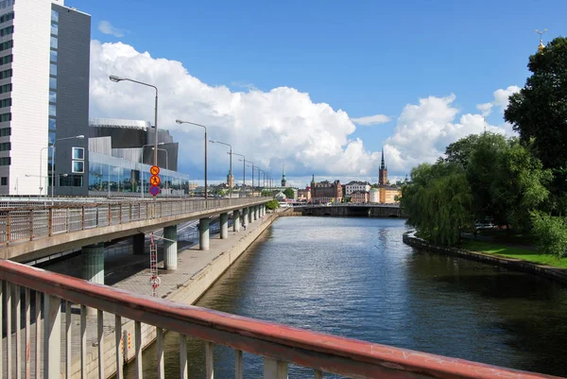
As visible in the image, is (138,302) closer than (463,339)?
Yes

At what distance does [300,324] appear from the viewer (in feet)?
82.6

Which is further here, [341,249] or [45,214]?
[341,249]

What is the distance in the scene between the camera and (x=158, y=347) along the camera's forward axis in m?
3.15

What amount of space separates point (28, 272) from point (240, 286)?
33.2 metres

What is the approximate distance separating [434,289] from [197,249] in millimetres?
25028

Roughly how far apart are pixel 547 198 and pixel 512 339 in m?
29.8

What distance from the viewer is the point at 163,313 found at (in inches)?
119

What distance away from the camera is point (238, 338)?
276cm

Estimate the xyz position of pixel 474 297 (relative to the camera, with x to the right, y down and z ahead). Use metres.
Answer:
(12.47, 7.02, 32.69)

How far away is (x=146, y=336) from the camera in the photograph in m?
18.9

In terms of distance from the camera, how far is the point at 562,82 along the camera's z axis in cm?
4353

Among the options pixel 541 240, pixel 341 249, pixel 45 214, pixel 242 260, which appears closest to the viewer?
pixel 45 214

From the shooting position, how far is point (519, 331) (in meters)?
24.8

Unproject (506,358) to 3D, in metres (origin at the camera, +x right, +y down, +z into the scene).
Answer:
(9.25, 7.03, 20.84)

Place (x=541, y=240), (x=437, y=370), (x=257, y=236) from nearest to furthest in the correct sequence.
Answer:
(x=437, y=370) < (x=541, y=240) < (x=257, y=236)

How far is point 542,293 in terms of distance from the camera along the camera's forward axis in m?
33.9

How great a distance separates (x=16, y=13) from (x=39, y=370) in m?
88.5

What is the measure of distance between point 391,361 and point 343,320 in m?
24.6

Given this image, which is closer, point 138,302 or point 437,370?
point 437,370

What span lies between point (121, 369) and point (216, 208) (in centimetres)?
4779

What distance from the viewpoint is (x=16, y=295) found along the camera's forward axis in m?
4.11

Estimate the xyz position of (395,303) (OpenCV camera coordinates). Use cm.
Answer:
(680, 694, 3045)
